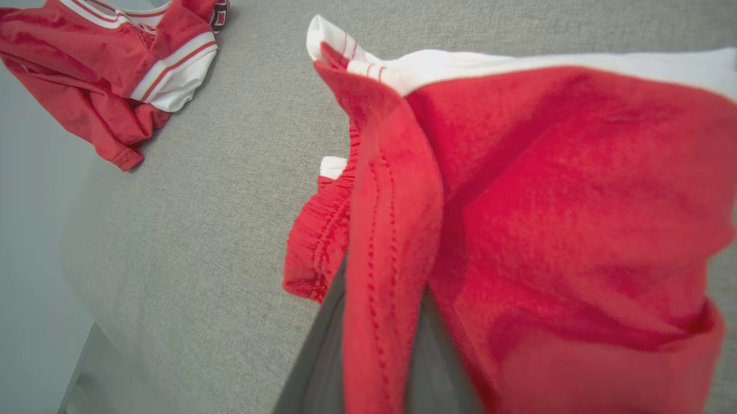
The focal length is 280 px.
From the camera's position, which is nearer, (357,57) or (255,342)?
(357,57)

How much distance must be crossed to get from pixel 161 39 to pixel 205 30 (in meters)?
0.047

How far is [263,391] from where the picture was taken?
16.1 centimetres

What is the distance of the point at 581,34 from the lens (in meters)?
0.137

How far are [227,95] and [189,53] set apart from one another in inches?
2.77

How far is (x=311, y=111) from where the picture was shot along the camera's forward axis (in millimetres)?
202

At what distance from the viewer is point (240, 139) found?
23.0 cm

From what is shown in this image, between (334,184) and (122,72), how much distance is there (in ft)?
0.894

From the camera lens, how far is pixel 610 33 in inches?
5.18

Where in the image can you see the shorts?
[547,201]

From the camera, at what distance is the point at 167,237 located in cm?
24.1

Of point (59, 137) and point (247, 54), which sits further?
point (59, 137)

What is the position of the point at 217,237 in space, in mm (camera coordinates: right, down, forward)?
(-111, 23, 208)

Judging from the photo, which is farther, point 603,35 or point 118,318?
point 118,318

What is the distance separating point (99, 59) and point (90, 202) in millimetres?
199

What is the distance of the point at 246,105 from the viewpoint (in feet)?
0.793

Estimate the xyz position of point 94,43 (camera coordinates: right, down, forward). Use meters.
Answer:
(-0.251, -0.150, 0.245)

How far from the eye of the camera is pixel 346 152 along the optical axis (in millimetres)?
174
